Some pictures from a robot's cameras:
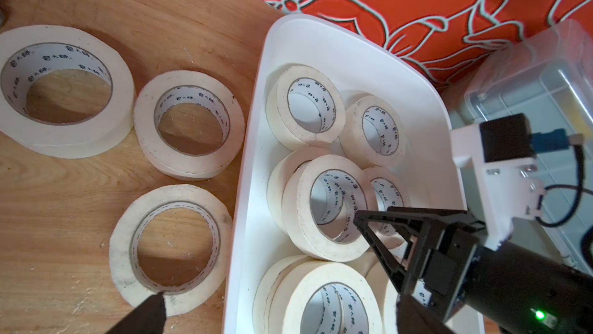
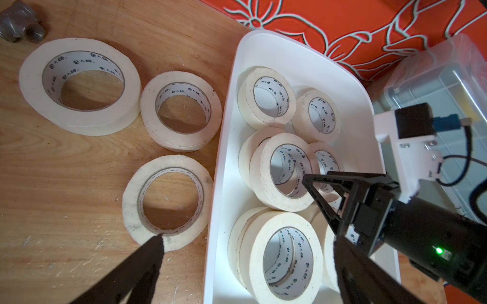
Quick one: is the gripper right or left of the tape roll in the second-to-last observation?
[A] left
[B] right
[B] right

